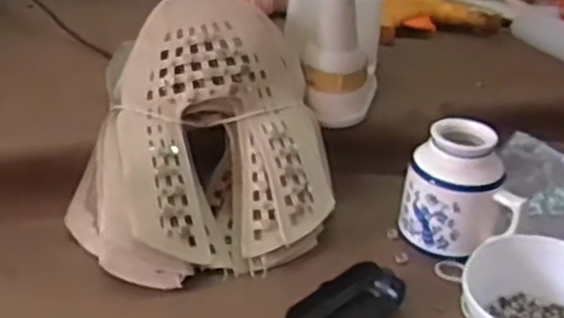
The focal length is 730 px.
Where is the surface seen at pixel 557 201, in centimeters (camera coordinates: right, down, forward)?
(28.1, 4.3, 76.3)

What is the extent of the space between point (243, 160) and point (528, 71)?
1.290 ft

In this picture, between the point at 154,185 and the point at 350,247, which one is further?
the point at 350,247

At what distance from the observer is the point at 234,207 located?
68.5 cm

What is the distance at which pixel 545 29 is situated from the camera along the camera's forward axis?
1.004 m

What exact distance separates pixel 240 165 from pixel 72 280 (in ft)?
0.610

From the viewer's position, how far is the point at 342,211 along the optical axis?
74.6cm

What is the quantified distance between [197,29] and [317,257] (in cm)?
24.0

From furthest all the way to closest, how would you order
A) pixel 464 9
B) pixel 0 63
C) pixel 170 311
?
1. pixel 464 9
2. pixel 0 63
3. pixel 170 311

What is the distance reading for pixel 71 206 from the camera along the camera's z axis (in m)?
0.676

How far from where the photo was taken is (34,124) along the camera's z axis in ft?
2.299

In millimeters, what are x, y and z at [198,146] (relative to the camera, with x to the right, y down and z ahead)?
(-99, -15, 855)

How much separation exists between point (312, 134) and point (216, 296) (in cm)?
18.5

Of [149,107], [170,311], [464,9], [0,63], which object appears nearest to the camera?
[170,311]

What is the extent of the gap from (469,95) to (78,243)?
1.523 ft

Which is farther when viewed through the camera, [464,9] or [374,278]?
[464,9]

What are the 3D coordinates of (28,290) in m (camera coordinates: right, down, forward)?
(-0.218, 0.113, 0.616)

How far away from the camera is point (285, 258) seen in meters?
0.660

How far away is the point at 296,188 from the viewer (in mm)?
676

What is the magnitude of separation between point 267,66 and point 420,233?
0.213 meters

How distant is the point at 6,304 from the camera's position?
1.975ft

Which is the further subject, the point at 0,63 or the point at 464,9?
the point at 464,9

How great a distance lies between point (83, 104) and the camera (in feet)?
2.373
